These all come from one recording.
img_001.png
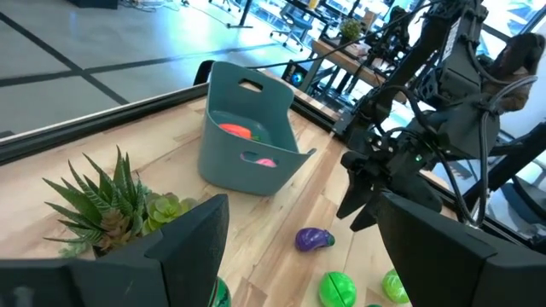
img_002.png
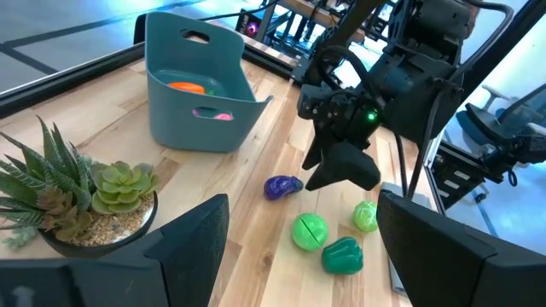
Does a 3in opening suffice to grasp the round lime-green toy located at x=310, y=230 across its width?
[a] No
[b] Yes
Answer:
b
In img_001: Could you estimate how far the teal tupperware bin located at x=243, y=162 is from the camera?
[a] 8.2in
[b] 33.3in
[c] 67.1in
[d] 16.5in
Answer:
d
